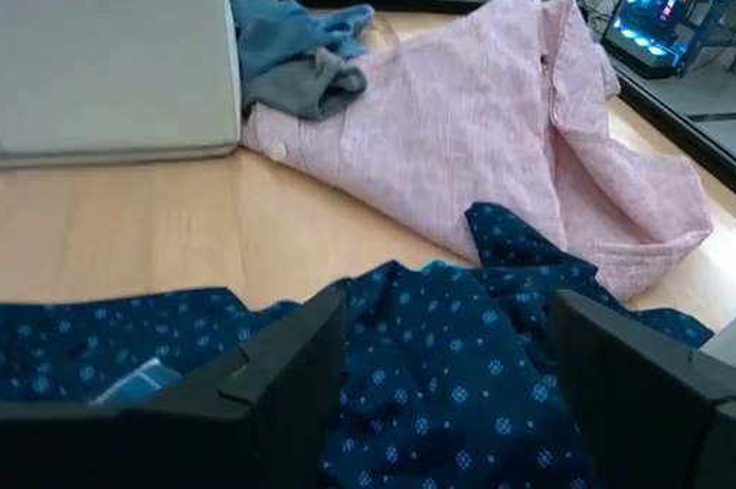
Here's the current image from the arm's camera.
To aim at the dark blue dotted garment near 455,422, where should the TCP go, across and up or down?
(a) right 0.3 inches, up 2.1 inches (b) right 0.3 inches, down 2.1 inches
(b) right 0.3 inches, down 2.1 inches
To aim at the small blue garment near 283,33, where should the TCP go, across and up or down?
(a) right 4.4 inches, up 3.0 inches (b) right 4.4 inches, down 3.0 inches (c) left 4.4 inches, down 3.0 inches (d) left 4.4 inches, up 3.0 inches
(d) left 4.4 inches, up 3.0 inches
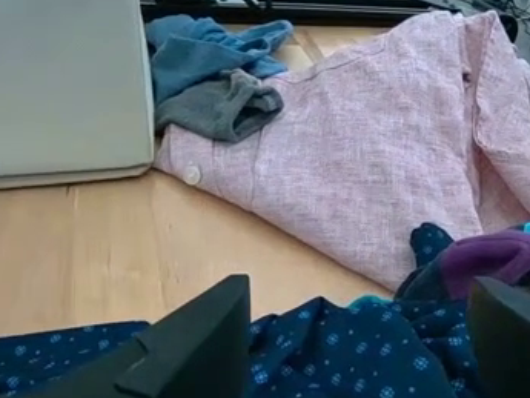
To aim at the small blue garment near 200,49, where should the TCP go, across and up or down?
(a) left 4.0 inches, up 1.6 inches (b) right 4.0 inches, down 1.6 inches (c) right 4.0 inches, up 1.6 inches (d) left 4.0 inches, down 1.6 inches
(a) left 4.0 inches, up 1.6 inches
